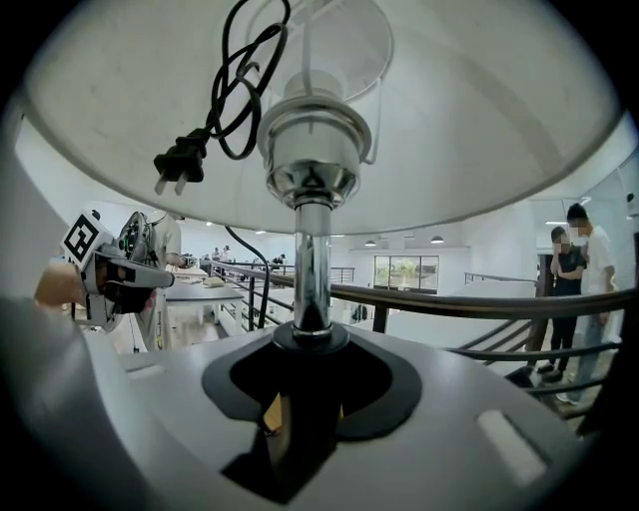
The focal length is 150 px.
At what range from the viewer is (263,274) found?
1404mm
